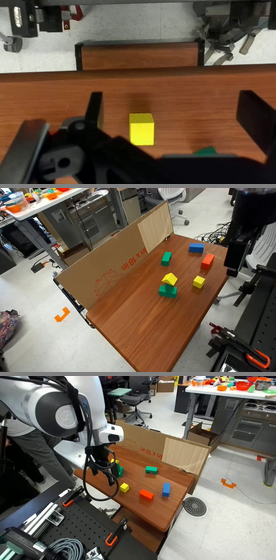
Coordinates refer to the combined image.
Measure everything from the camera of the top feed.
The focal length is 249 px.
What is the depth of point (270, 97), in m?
0.33
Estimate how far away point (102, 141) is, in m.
0.10
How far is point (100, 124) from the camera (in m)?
0.14
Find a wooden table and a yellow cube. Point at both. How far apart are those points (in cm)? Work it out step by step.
Wooden table: at (190, 99), depth ≈ 32.8 cm
Yellow cube: at (142, 129), depth ≈ 30.4 cm
Difference in the image plane ≈ 7.4 cm
Depth difference = 32.8 − 30.4 = 2.4 cm
Distance = √(difference in the image plane² + depth difference²) = √(7.4² + 2.4²) = 7.8 cm
